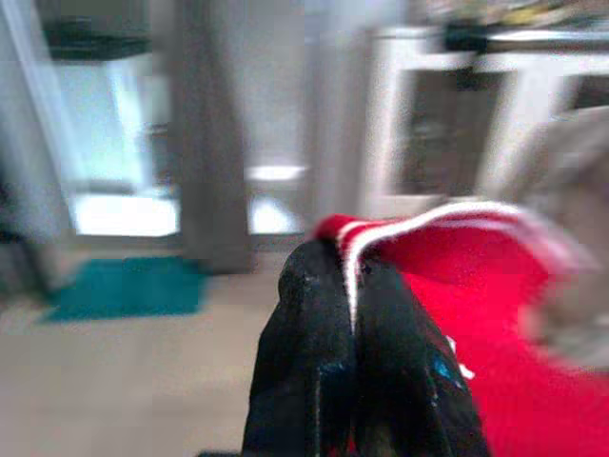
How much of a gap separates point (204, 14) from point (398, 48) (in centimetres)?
47.7

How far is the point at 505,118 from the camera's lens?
0.898 metres

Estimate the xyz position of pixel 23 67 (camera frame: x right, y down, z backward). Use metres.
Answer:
(-0.820, -0.464, -1.112)

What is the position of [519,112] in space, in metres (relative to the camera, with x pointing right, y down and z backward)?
(0.481, -0.264, -0.884)

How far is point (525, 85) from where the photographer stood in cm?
85.4

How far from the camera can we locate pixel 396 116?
93.8cm

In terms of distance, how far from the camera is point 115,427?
90.2cm

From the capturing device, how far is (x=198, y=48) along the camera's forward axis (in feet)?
3.224

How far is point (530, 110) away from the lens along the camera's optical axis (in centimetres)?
87.3

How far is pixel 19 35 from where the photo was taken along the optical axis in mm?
1094

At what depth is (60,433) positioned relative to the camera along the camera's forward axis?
35.11 inches

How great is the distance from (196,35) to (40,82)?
56.6 cm

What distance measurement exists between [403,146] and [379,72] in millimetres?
188

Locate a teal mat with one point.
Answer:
(128,287)
